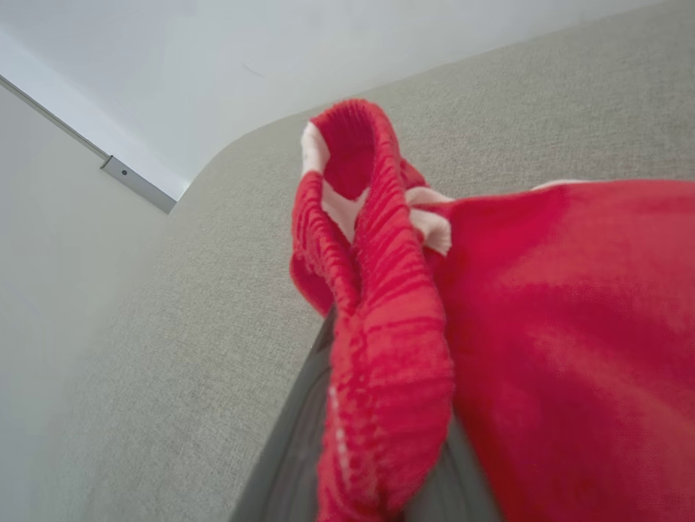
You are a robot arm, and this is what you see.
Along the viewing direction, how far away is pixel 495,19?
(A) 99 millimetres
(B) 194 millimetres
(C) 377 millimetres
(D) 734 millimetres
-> C
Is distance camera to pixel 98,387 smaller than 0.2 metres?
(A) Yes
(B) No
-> B
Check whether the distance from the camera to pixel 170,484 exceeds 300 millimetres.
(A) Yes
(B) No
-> B
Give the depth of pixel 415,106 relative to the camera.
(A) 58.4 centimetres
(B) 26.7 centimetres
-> B
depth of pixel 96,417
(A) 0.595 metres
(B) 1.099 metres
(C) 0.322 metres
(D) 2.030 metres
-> C
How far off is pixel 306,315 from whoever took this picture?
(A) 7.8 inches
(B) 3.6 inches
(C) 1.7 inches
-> A
